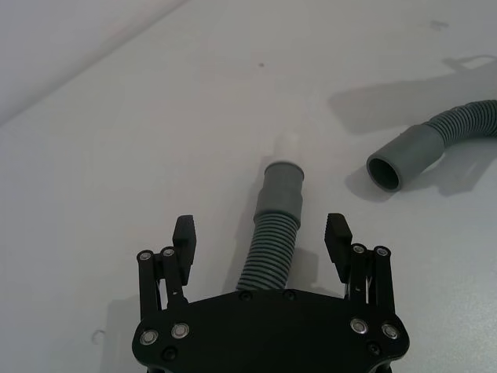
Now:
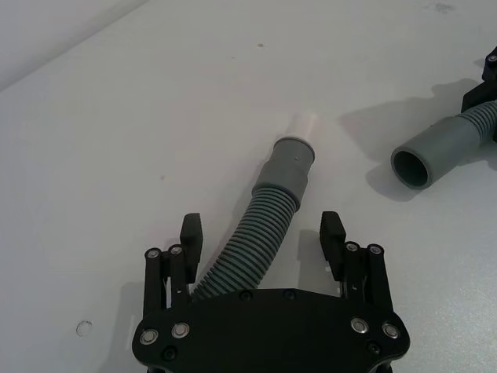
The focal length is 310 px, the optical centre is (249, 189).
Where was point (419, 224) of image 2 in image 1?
[393, 224]
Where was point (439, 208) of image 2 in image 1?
[412, 209]
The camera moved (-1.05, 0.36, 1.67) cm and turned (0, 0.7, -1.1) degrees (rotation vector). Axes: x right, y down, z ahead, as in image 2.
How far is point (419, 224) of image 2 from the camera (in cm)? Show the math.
Match in image 1: (393, 224)
Lens distortion: small
Without the rotation = (393, 224) rotated by (0, -0.7, 1.1) degrees = (388, 227)
Disparity in x = 388 - 419 = -31 px
Pixels from centre = 388 - 249 = 139 px
Depth = (focal length * move right - pixels from centre * move ahead) / disparity = (310 * (-1.05) - 139 * 1.67) / (-31) = (-325.5 - 232.13) / (-31) = -557.63 / (-31) = 18.0 cm
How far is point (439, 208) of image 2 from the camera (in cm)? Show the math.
Match in image 1: (412, 209)
Lens distortion: small
Without the rotation = (412, 209) rotated by (0, -0.7, 1.1) degrees = (407, 212)
Disparity in x = 407 - 439 = -32 px
Pixels from centre = 407 - 249 = 158 px
Depth = (focal length * move right - pixels from centre * move ahead) / disparity = (310 * (-1.05) - 158 * 1.67) / (-32) = (-325.5 - 263.86) / (-32) = -589.36 / (-32) = 18.4 cm
